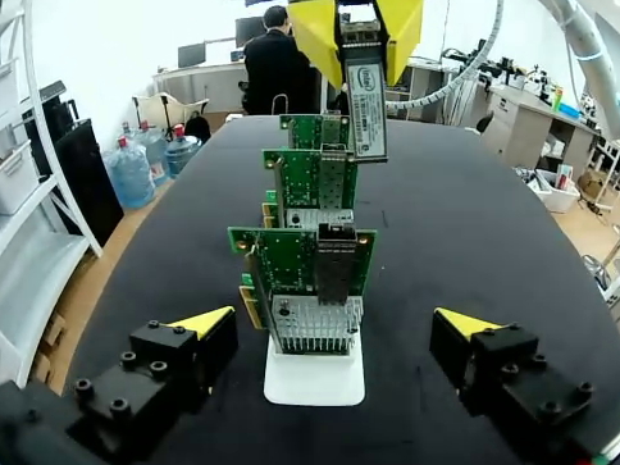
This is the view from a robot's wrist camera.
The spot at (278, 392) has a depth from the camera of 0.189 m.
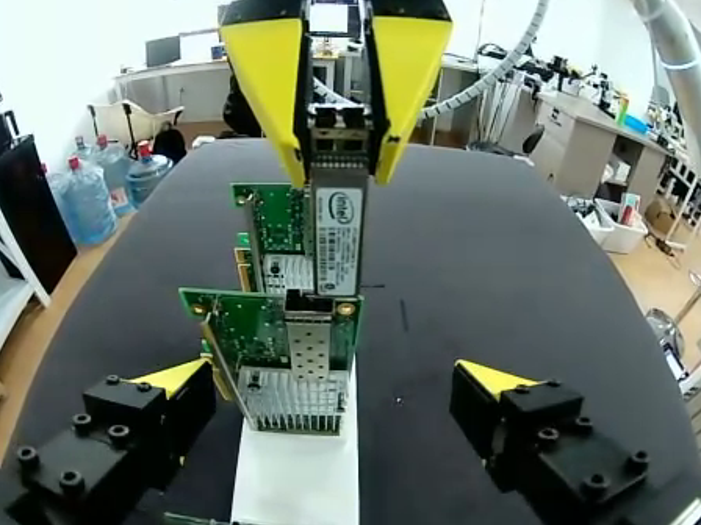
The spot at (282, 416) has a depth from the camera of 0.170 m.
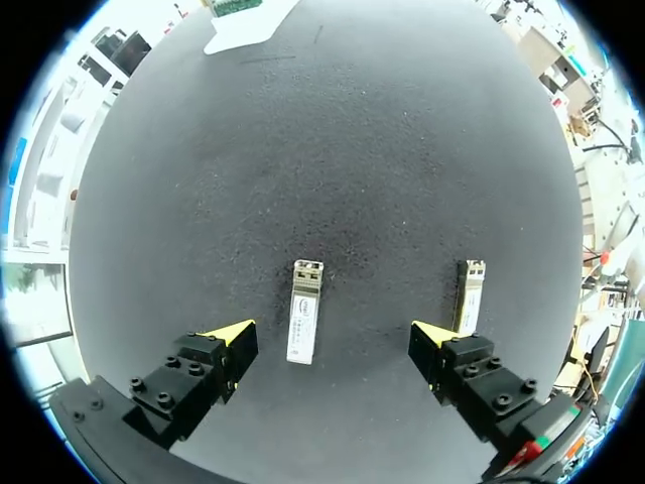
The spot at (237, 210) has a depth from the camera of 0.112 m.
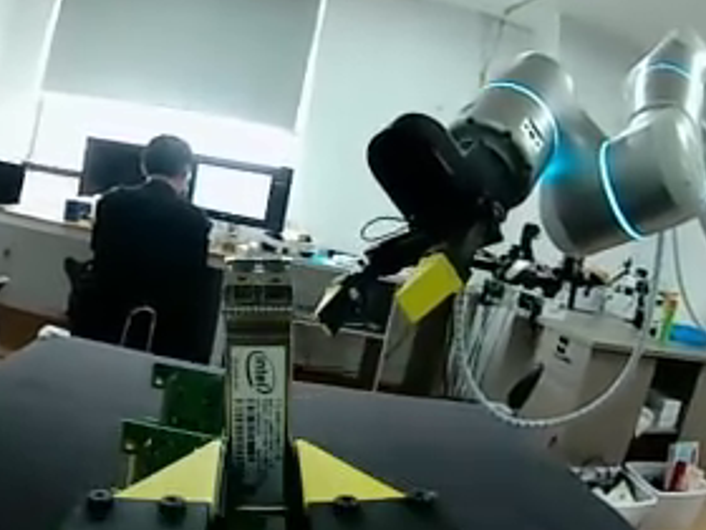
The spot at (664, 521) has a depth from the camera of 1.732 m.
